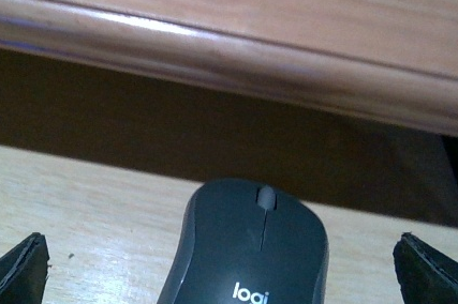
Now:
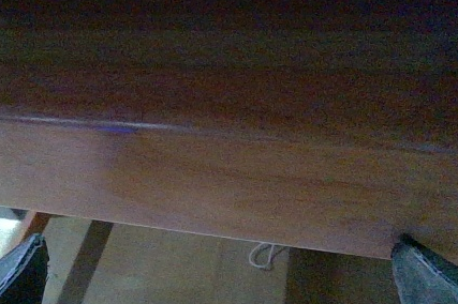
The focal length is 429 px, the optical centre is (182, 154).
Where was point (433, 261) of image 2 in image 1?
on the gripper
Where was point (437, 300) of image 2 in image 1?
on the gripper
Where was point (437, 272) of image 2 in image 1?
on the gripper
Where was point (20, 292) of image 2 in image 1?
on the gripper
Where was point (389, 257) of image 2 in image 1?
on the gripper
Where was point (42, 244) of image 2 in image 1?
on the gripper
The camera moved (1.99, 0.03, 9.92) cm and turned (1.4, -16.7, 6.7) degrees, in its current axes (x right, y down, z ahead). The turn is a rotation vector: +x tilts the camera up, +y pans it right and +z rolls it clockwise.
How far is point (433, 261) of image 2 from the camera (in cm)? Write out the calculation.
Same point in image 1: it moves with the camera, so can't triangulate
Estimated depth ≈ 8.9 cm
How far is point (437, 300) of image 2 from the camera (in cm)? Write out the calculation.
Same point in image 1: it moves with the camera, so can't triangulate
Estimated depth ≈ 8.6 cm
